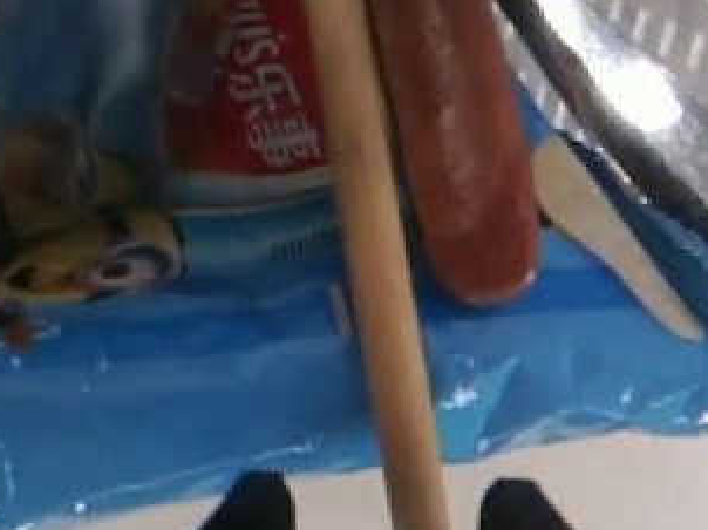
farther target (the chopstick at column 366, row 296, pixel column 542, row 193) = pixel column 542, row 193
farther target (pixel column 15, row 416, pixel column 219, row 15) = pixel column 219, row 15
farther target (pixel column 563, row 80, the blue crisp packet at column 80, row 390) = pixel column 563, row 80
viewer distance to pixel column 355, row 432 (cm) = 13.8
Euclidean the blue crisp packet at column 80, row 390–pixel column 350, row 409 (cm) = 3.1
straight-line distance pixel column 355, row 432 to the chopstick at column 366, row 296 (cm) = 1.8
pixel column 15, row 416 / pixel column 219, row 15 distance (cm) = 6.0
